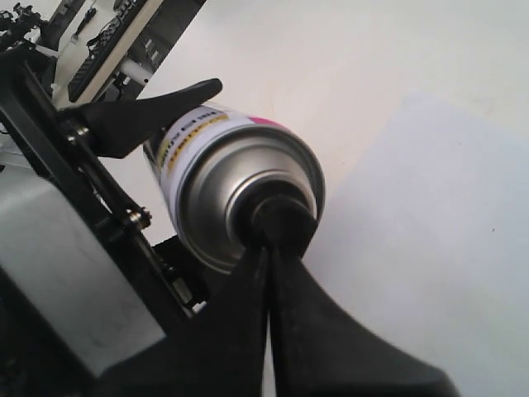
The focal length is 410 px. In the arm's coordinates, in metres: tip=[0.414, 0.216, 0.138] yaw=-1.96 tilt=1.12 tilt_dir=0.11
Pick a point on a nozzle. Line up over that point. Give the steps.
Nozzle: at (281, 217)
Spot straight below the gripper: (475, 362)
Gap right in the picture: about 0.007 m (measured parallel to the ground, though from here the point appears left of the landing spot)
Gap up in the picture: about 0.023 m
Picture right, in the arm's axes = (cos(yaw), sin(yaw)) = (cos(-1.96), sin(-1.96)) = (-0.379, -0.925)
Picture up, in the arm's axes = (-sin(yaw), cos(yaw)) = (0.925, -0.379)
Move = gap right * picture right + gap up * picture up = 0.007 * (-0.379, -0.925) + 0.023 * (0.925, -0.379) = (0.019, -0.015) m
Goal = tip + move = (0.414, 0.216) + (0.019, -0.015) = (0.433, 0.201) m
Length of the move = sqrt(0.019^2 + (-0.015)^2) = 0.024 m
Lined up already (within 0.02 m)? 0.024 >= 0.02, so no
